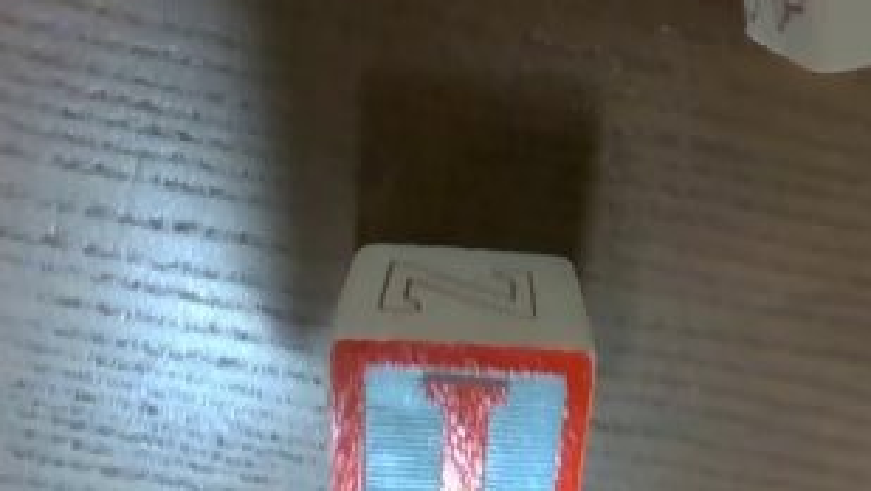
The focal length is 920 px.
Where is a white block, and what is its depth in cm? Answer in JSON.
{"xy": [452, 297], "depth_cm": 11.1}
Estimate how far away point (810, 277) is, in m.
0.131
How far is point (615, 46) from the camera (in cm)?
11.5
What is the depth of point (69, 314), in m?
0.128
